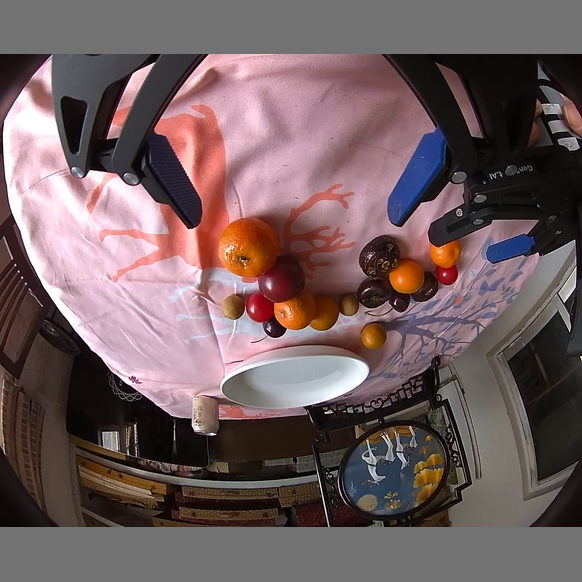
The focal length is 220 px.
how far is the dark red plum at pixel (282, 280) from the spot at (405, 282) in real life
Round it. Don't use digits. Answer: five inches
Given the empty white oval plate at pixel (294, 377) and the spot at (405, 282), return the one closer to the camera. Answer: the spot at (405, 282)
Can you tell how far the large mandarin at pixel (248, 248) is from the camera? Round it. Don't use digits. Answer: six inches
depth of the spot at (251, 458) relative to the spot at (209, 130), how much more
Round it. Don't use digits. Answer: thirty-two inches
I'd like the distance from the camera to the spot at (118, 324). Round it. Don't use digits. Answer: nine inches
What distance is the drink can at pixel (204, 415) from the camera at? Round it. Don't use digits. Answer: sixteen inches
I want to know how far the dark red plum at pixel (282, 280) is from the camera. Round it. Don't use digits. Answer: seven inches
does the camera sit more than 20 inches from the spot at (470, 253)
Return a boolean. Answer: false
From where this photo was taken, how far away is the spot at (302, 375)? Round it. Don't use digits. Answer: fifteen inches
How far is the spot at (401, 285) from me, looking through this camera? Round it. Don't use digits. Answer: eight inches
